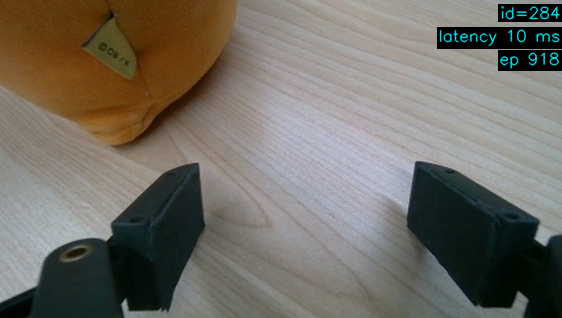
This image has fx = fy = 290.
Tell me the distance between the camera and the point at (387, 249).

4.0 in

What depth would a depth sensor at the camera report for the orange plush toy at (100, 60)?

3.1 in

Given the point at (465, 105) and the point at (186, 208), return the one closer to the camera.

The point at (186, 208)

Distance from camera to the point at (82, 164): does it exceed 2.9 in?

Yes

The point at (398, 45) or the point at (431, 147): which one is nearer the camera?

The point at (431, 147)

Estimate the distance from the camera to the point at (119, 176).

4.5 in

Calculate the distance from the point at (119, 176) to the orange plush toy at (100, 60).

2.1 in

